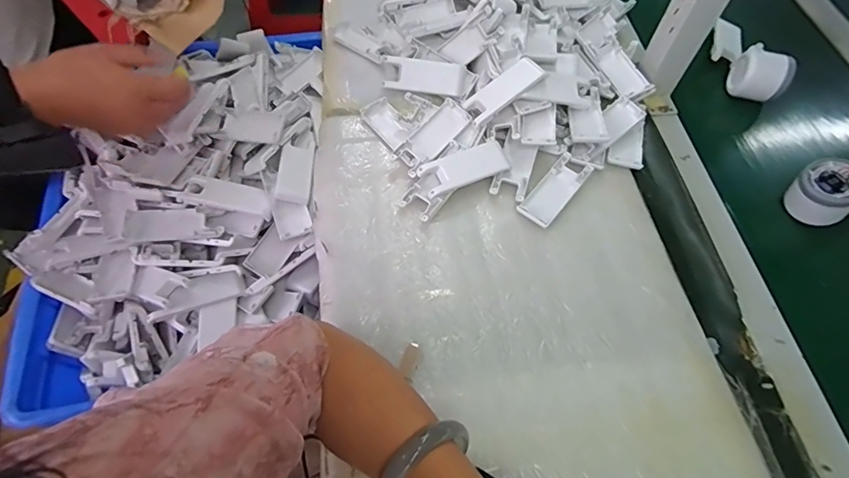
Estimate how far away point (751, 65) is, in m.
0.575
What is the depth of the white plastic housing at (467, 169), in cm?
49.6
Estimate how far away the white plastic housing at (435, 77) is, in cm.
55.9
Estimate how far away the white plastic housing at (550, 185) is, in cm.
49.9
